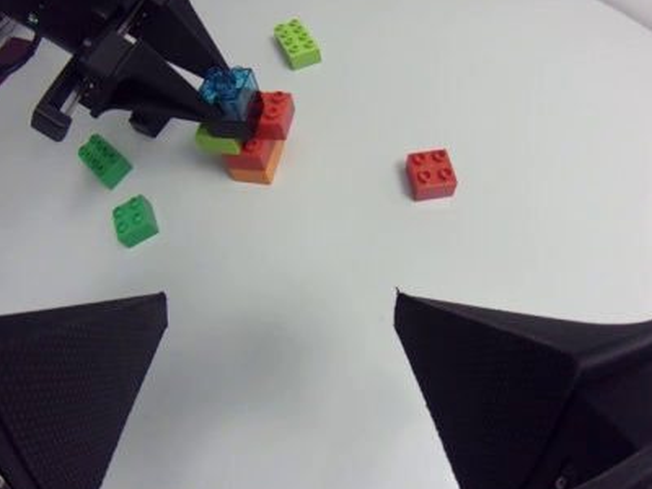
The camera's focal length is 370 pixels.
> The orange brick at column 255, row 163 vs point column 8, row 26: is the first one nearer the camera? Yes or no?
yes
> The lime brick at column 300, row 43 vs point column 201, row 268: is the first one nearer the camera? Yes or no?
no
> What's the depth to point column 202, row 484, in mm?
205 mm
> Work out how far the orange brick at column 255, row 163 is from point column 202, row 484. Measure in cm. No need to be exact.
24 cm
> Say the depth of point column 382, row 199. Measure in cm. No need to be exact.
28 cm
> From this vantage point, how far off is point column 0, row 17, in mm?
497 mm
